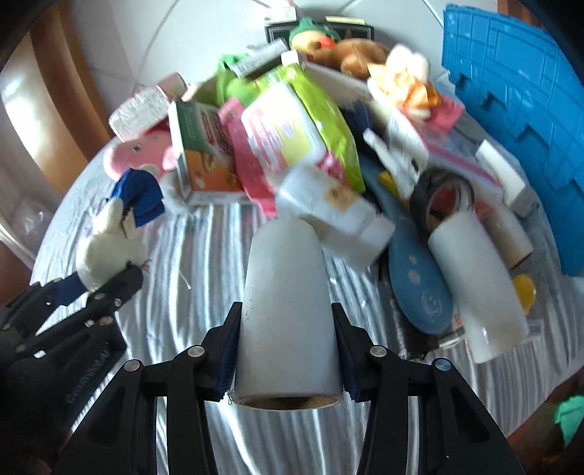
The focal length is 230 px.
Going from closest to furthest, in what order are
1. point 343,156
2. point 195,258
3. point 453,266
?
point 453,266 → point 343,156 → point 195,258

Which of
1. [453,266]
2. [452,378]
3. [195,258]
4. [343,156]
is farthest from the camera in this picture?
[195,258]

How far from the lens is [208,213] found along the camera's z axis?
0.238 metres

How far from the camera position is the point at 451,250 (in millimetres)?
121

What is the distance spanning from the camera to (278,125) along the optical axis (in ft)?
0.595

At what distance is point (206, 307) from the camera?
18.2 centimetres

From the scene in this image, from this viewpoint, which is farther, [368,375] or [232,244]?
[232,244]

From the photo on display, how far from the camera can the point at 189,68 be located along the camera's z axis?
0.477 m

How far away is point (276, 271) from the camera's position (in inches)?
4.15

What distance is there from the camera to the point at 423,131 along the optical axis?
0.482 feet

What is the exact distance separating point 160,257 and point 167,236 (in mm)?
26

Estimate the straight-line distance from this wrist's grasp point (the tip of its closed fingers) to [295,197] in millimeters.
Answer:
71

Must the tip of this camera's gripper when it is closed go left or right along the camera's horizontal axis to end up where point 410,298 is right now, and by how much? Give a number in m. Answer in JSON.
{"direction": "right", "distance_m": 0.075}

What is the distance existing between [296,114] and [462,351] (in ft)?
0.815

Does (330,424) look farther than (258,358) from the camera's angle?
Yes

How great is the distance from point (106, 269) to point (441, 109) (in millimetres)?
312

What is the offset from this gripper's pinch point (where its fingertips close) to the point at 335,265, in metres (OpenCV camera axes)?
(0.040, -0.022, 0.061)

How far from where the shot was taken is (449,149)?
14.1cm

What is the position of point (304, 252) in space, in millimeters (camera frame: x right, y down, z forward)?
(8, 2, 116)

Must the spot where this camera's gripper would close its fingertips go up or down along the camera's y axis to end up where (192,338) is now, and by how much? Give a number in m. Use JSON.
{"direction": "down", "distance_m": 0.039}

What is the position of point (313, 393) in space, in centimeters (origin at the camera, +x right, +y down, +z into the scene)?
(0.9, 5.1, 6.7)

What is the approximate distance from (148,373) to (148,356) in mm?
131

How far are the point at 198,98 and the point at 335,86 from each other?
203mm

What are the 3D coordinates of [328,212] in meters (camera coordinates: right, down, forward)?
(0.025, -0.023, 0.139)

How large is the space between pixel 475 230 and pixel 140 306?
292 millimetres

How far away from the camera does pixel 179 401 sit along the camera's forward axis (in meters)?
0.050

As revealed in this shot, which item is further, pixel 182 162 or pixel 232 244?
pixel 232 244
